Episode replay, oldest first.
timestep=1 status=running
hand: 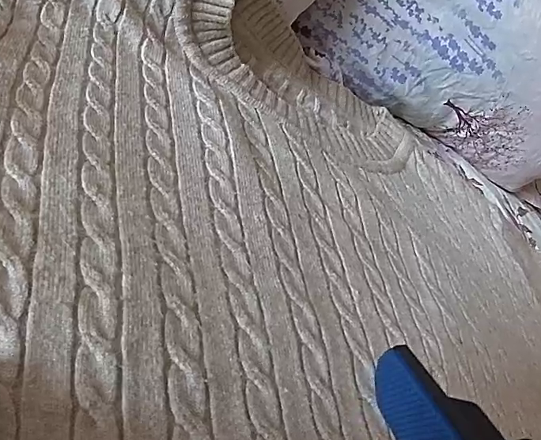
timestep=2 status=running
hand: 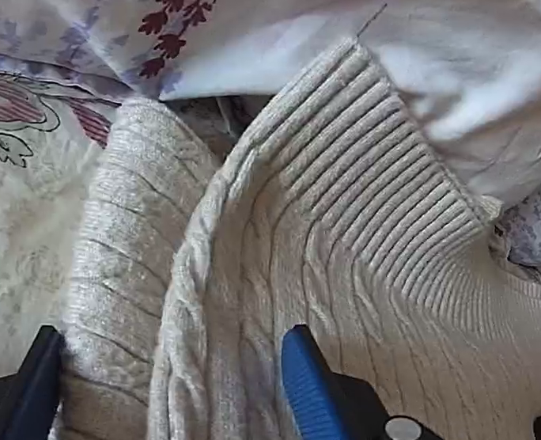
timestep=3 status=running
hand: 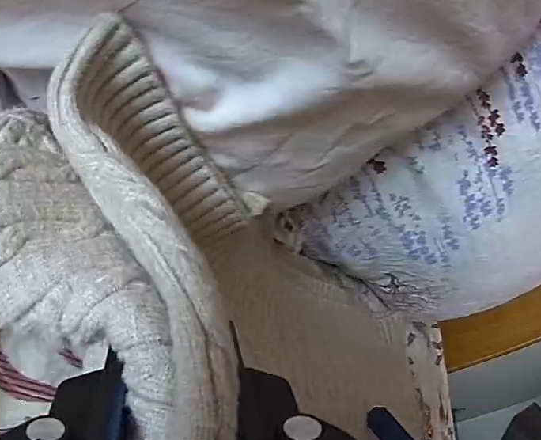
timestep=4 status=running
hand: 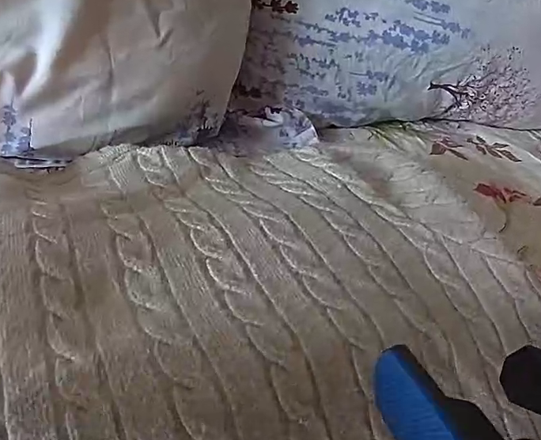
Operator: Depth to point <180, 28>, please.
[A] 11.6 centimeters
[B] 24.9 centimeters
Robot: B
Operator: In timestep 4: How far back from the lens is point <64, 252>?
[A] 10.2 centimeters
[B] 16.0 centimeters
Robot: B
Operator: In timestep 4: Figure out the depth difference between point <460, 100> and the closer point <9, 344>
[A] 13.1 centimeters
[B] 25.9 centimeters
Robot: B
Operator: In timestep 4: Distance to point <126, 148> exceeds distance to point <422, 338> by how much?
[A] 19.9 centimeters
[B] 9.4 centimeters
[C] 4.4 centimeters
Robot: B
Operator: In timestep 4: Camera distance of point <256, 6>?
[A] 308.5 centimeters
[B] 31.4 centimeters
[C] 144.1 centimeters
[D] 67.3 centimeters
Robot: B
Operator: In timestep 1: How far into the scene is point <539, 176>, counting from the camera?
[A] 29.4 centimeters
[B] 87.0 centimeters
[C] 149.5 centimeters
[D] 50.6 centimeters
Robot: D
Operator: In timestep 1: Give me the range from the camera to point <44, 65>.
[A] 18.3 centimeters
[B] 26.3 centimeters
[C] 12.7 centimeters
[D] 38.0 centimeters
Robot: A
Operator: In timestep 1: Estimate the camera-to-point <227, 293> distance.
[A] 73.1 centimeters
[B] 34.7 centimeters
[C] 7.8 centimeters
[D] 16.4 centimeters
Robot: D
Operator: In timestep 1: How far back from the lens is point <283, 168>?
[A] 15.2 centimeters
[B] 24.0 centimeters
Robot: B
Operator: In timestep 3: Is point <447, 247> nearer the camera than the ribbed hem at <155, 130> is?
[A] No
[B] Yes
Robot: A
